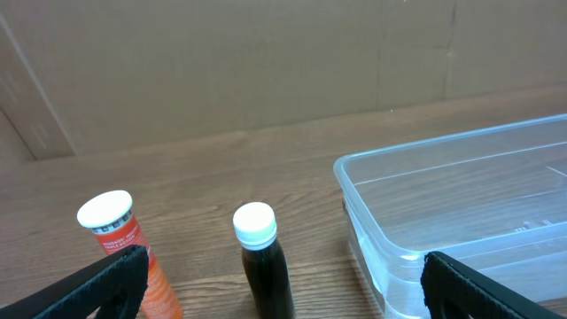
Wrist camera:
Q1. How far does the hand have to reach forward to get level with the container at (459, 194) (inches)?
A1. About 7.9 in.

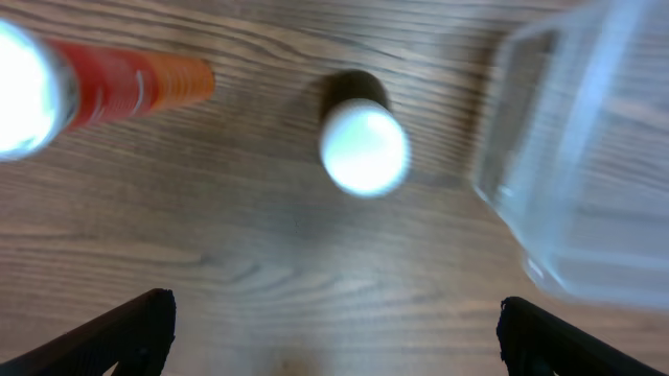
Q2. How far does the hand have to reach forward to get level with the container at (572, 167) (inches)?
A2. About 5.5 in.

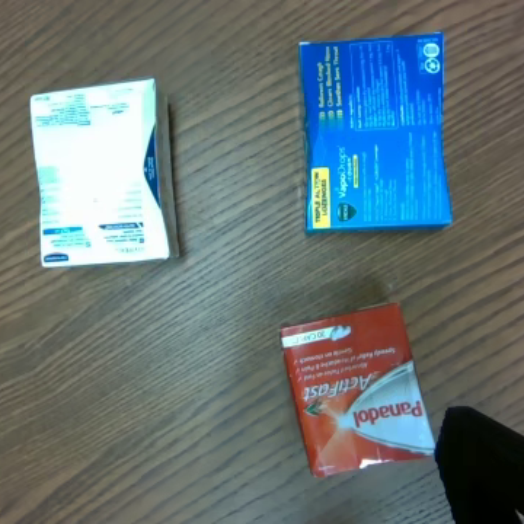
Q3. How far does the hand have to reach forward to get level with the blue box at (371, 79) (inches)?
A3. About 8.7 in.

